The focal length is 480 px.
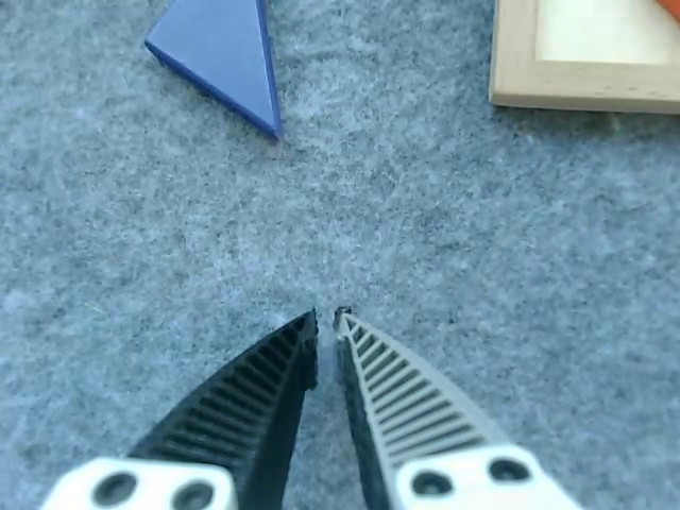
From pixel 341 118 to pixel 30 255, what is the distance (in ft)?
0.33

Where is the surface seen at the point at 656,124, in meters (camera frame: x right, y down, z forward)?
(0.083, -0.034, 0.125)

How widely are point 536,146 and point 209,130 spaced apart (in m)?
0.09

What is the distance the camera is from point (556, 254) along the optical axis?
0.13 metres

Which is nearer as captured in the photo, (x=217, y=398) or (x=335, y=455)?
(x=217, y=398)

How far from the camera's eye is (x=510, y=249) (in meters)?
0.13

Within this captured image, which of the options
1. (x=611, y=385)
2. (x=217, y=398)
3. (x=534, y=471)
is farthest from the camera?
(x=611, y=385)

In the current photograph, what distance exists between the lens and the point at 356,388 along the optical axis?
3.96 inches

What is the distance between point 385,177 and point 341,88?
28mm

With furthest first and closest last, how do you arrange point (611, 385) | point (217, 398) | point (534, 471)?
1. point (611, 385)
2. point (217, 398)
3. point (534, 471)

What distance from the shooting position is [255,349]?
0.356 feet

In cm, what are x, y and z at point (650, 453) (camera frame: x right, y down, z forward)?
(7.8, 4.9, 11.9)

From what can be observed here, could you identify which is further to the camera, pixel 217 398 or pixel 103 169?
pixel 103 169

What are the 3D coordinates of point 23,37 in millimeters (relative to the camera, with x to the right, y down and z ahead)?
(-97, -67, 147)

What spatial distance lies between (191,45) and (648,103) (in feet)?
0.39

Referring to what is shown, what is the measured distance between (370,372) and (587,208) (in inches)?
2.87

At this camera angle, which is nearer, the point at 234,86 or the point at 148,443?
the point at 148,443

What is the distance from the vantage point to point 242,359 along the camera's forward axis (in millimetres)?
105

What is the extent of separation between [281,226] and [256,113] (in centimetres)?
3.1

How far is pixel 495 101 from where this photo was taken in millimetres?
124

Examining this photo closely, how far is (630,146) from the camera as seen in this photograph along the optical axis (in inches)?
4.94

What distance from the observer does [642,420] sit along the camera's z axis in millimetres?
120

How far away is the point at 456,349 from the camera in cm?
12.7
